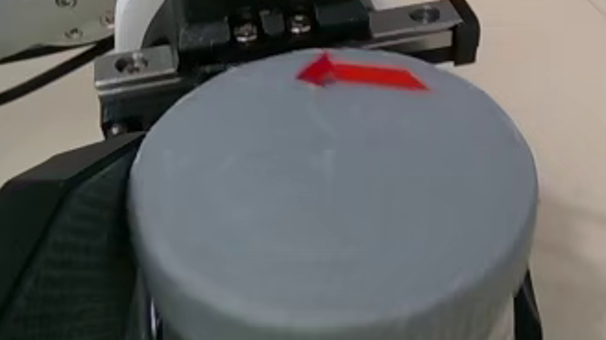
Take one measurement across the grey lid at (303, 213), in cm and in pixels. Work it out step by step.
Real span ~ 4.6 cm
Edge pixels: (130, 213), (534, 213)
Apparent span = 534 - 130 = 404 px
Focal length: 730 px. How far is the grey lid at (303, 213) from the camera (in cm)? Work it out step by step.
Depth = focal length * real span / apparent span = 730 * 4.6 / 404 = 8.3 cm
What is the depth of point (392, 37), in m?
0.143
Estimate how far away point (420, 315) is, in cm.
7.2
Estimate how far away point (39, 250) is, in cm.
6.6
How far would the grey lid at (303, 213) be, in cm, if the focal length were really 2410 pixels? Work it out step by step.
Depth = focal length * real span / apparent span = 2410 * 4.6 / 404 = 27.4 cm
